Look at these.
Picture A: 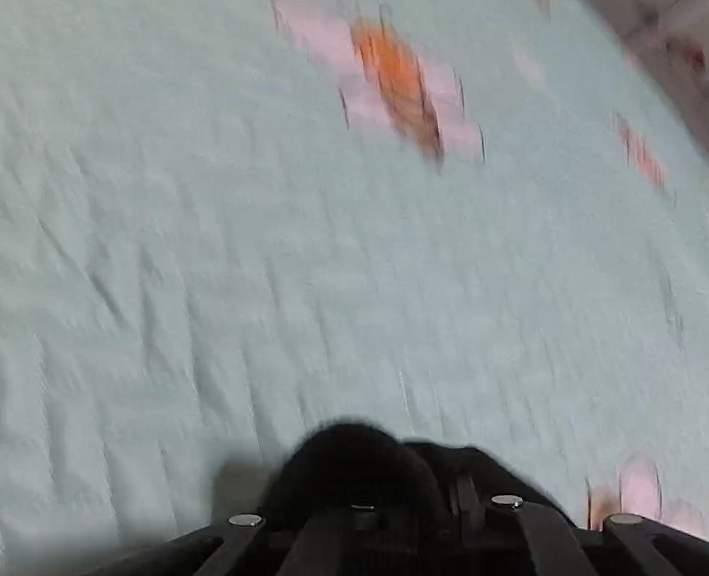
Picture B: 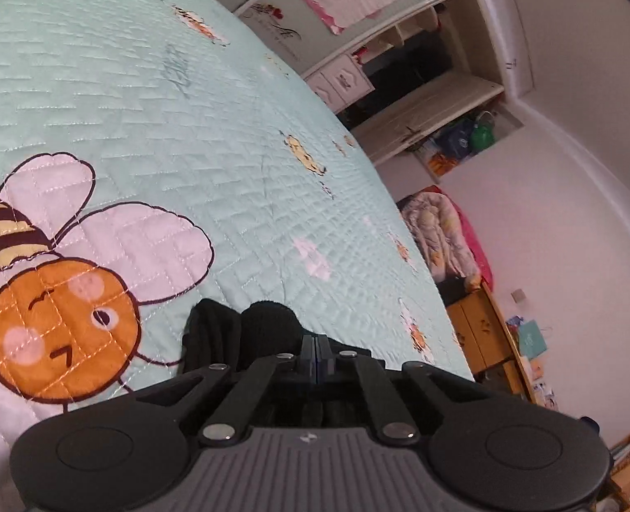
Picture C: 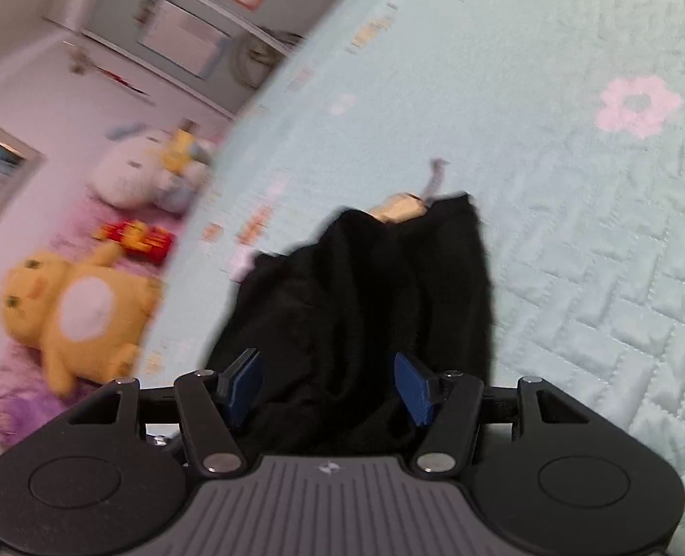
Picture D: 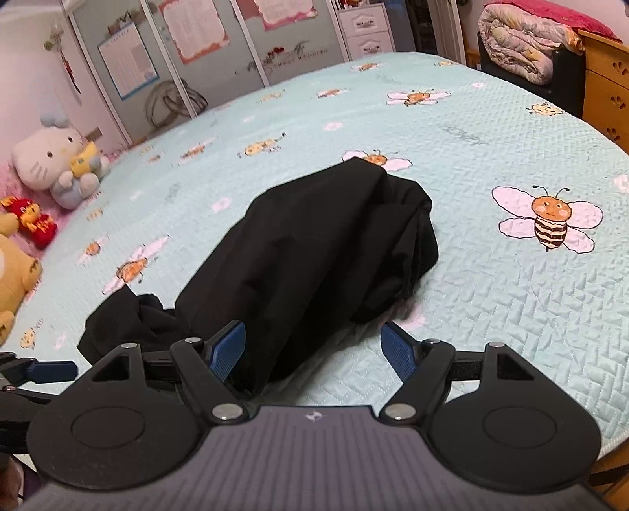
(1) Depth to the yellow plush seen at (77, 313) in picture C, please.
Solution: about 0.918 metres
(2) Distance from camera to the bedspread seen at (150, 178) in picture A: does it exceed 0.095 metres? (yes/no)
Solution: yes
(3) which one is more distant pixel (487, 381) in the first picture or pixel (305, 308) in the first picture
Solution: pixel (487, 381) in the first picture
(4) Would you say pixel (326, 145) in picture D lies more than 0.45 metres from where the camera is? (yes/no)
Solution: yes
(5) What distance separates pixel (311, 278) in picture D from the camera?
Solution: about 0.220 metres
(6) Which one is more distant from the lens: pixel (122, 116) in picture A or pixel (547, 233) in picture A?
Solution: pixel (547, 233) in picture A
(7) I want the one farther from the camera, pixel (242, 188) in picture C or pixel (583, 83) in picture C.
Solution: pixel (242, 188) in picture C
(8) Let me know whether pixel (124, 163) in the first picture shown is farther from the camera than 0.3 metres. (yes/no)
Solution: no
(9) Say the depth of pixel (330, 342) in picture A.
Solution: about 0.186 metres
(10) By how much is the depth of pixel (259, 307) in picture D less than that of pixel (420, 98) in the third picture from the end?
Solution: 2.556 metres
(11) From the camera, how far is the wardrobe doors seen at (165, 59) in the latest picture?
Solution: about 1.732 metres
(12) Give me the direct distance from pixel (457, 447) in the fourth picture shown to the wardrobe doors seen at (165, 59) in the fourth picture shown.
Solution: about 2.644 metres
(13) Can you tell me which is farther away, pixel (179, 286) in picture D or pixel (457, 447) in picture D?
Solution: pixel (179, 286) in picture D
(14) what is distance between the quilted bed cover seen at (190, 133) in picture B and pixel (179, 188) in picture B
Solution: about 0.073 metres
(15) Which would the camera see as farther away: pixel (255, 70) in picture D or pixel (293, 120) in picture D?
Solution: pixel (255, 70) in picture D
